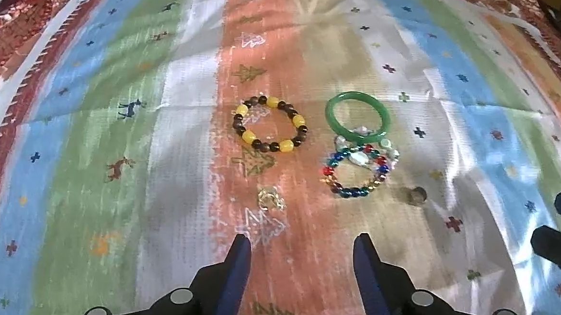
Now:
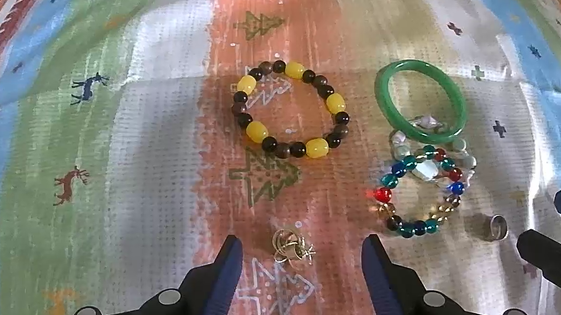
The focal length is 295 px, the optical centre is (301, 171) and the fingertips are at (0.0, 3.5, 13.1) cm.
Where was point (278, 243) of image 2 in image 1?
[261, 199]
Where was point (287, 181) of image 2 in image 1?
[267, 165]
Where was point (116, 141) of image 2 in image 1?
[155, 141]
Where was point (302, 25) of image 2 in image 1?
[277, 73]
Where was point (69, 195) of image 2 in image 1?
[118, 174]
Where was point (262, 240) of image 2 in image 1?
[252, 197]
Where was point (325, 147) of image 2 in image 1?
[291, 145]
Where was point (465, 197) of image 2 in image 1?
[390, 176]
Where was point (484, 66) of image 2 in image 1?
[410, 92]
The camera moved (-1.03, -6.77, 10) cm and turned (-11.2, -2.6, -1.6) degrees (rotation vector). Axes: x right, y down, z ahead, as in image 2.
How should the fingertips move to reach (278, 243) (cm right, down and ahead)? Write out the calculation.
In image 1: (261, 199)
Lens distortion: small
With the camera's turn undone = (261, 199) rotated by (11.2, 2.6, 1.6) degrees = (275, 140)
Parallax in y = 140 - 243 = -103 px
Pixels from centre = 140 - 171 = -31 px
Depth = (focal length * move down - pixels from centre * move ahead) / parallax = (295 * (-6.77) - (-31) * 10) / (-103) = (-1997.15 - (-310)) / (-103) = -1687.15 / (-103) = 16.4 cm
Right of the camera = (x - centre x) * depth / focal length = (278 - 301) * 16.4 / 295 = -1.3 cm
Down from the camera = (y - centre y) * depth / focal length = (243 - 171) * 16.4 / 295 = 4.0 cm
From the fingertips = (right, down, depth) - fingertips = (-1.3, 4.0, 16.4) - (0.0, 3.5, 13.1) = (-1.3, 0.5, 3.3) cm
Would closing now pinch that exact spot? no
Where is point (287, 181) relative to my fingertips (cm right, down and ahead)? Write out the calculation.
In image 1: (267, 165)
Lens distortion: small
With the camera's turn undone = (267, 165) rotated by (11.2, 2.6, 1.6) degrees = (281, 106)
Parallax in y = 106 - 181 = -75 px
Pixels from centre = 106 - 171 = -65 px
Depth = (focal length * move down - pixels from centre * move ahead) / parallax = (295 * (-6.77) - (-65) * 10) / (-75) = (-1997.15 - (-650)) / (-75) = -1347.15 / (-75) = 18.0 cm
Right of the camera = (x - centre x) * depth / focal length = (287 - 301) * 18.0 / 295 = -0.9 cm
Down from the camera = (y - centre y) * depth / focal length = (181 - 171) * 18.0 / 295 = 0.6 cm
From the fingertips = (right, down, depth) - fingertips = (-0.9, 0.6, 18.0) - (0.0, 3.5, 13.1) = (-0.9, -2.9, 4.9) cm
Would closing now pinch that exact spot? no
